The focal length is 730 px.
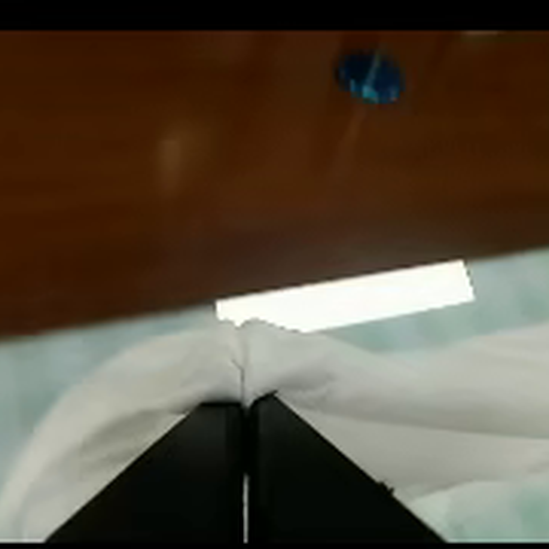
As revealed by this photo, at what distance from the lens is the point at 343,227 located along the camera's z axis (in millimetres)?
1008

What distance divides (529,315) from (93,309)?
1.786 ft

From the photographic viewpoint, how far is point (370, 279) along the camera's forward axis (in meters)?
0.935

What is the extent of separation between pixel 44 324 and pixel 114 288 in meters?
0.094

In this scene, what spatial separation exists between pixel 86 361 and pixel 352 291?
335mm

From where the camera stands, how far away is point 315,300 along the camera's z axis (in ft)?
2.931

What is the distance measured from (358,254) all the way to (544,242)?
11.67 inches

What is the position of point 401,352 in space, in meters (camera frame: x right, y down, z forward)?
(0.148, 0.091, 0.861)

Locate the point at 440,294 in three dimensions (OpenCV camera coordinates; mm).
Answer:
(211, 25, 938)

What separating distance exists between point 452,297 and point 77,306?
46.4 cm

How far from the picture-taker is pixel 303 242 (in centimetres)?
97.2

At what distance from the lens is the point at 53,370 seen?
2.499ft

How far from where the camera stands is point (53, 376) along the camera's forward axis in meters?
0.757

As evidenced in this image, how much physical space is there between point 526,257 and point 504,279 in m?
0.070

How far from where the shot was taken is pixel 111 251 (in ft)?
2.927

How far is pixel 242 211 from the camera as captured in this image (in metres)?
0.987

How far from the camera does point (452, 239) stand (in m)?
1.037

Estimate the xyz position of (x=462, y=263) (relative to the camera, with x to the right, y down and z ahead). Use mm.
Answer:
(252, -14, 992)
